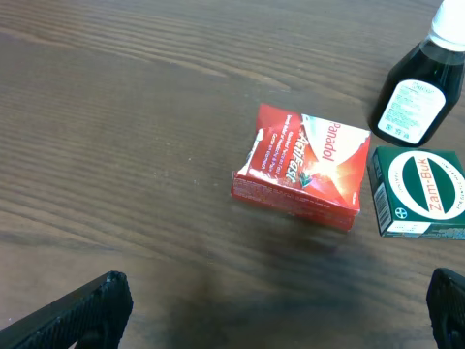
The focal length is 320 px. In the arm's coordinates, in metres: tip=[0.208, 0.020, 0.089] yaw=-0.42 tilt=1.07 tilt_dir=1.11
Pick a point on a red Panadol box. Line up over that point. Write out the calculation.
Red Panadol box: at (300, 174)
Where the gripper would land: (253, 337)
Error right in the picture ≈ 0.025 m
Error up in the picture ≈ 0.092 m
Picture right, in the arm's axes = (cos(yaw), sin(yaw)) = (cos(-0.42), sin(-0.42)) = (0.913, -0.408)
Picture up, in the arm's axes = (-sin(yaw), cos(yaw)) = (0.408, 0.913)
Move = error right × picture right + error up × picture up = 0.025 × (0.913, -0.408) + 0.092 × (0.408, 0.913) = (0.060, 0.074) m
New position = tip + move = (0.208, 0.020) + (0.060, 0.074) = (0.268, 0.094) m
Length of the move = √(0.060² + 0.074²) = 0.095 m
Already lined up (within 0.02 m)? 0.095 ≥ 0.02, so no
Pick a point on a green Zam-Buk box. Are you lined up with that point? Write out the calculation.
Green Zam-Buk box: at (425, 199)
Where the gripper would land: (253, 337)
Error right in the picture ≈ 0.111 m
Error up in the picture ≈ 0.082 m
Picture right, in the arm's axes = (cos(yaw), sin(yaw)) = (cos(-0.42), sin(-0.42)) = (0.913, -0.408)
Picture up, in the arm's axes = (-sin(yaw), cos(yaw)) = (0.408, 0.913)
Move = error right × picture right + error up × picture up = 0.111 × (0.913, -0.408) + 0.082 × (0.408, 0.913) = (0.135, 0.030) m
New position = tip + move = (0.208, 0.020) + (0.135, 0.030) = (0.343, 0.050) m
Length of the move = √(0.135² + 0.030²) = 0.138 m
Lined up (within 0.02 m)? 0.138 ≥ 0.02, so no
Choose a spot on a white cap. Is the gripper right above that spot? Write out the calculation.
White cap: at (464, 15)
Where the gripper would land: (253, 337)
Error right in the picture ≈ 0.114 m
Error up in the picture ≈ 0.158 m
Picture right, in the arm's axes = (cos(yaw), sin(yaw)) = (cos(-0.42), sin(-0.42)) = (0.913, -0.408)
Picture up, in the arm's axes = (-sin(yaw), cos(yaw)) = (0.408, 0.913)
Move = error right × picture right + error up × picture up = 0.114 × (0.913, -0.408) + 0.158 × (0.408, 0.913) = (0.169, 0.098) m
New position = tip + move = (0.208, 0.020) + (0.169, 0.098) = (0.377, 0.118) m
Length of the move = √(0.169² + 0.098²) = 0.195 m
Lined up (within 0.02 m)? 0.195 ≥ 0.02, so no
